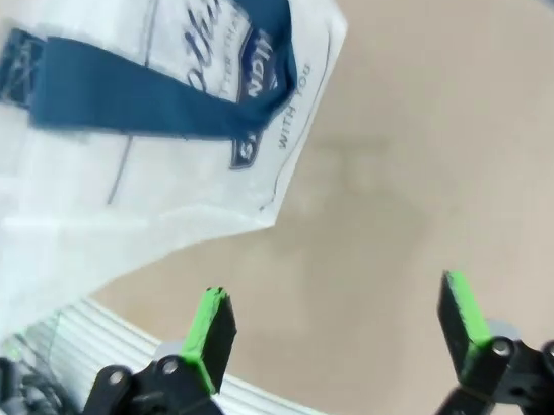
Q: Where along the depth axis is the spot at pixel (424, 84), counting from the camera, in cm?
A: approximately 38.8 centimetres
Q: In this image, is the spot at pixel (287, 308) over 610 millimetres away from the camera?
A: no
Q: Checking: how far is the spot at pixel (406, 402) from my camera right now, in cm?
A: approximately 39.4 centimetres
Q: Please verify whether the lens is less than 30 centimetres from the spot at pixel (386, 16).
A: no
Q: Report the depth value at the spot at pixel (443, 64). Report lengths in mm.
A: approximately 382 millimetres
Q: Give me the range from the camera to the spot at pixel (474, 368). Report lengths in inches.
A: approximately 3.3 inches
